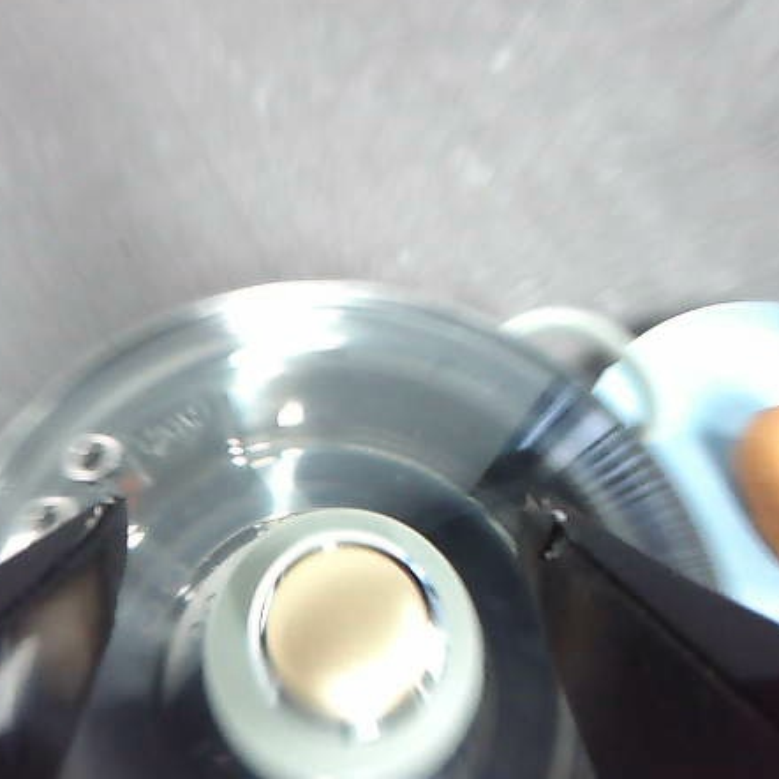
Input: How far left or right should I steer the arm to line up with the plate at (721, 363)? (in mm)
Output: 210 mm right.
Input: How far away along the pointing direction is the plate from the gripper fingertips? (in mm)
Output: Roughly 283 mm.
